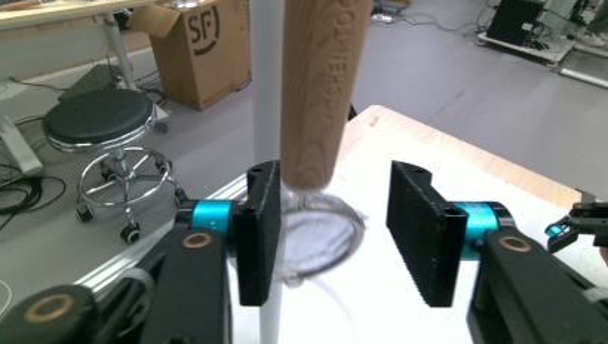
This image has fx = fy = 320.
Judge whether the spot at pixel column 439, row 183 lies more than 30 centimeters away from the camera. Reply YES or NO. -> YES.
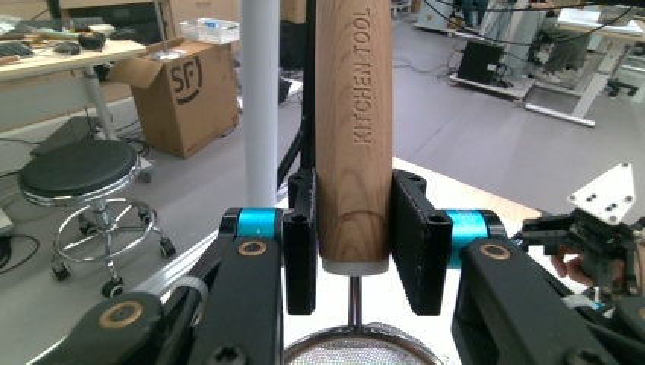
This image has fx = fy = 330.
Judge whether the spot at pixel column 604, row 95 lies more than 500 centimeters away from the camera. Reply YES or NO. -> NO.
